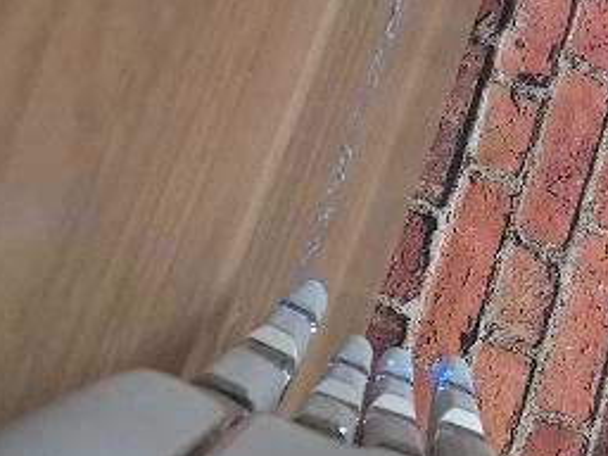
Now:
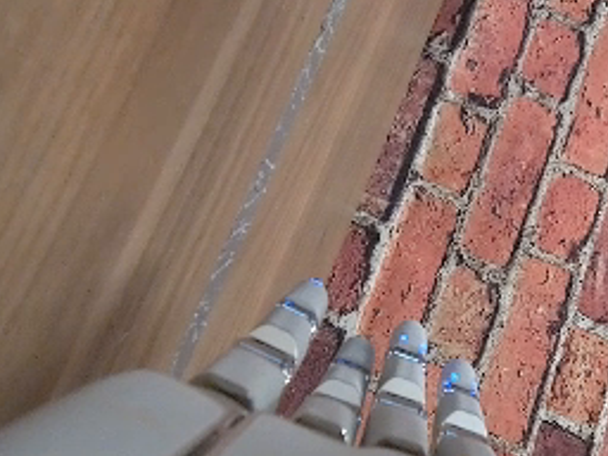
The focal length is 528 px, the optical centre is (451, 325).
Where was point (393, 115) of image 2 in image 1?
[444, 101]
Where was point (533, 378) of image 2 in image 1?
[597, 356]
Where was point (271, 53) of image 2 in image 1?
[352, 39]
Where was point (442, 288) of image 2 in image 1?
[502, 270]
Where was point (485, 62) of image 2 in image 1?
[534, 41]
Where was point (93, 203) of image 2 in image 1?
[217, 187]
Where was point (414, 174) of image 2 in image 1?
[468, 159]
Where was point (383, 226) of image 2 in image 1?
[440, 212]
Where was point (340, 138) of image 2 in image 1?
[403, 125]
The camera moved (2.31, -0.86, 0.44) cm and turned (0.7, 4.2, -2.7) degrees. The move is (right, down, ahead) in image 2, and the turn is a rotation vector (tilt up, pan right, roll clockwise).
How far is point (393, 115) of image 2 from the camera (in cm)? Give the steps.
Match in image 1: (444, 101)
Lens distortion: small, but non-square pixels can throw off triangulation
Depth ≈ 53.4 cm
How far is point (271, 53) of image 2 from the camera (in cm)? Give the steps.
Match in image 1: (352, 39)
Lens distortion: small, but non-square pixels can throw off triangulation
Depth ≈ 24.0 cm
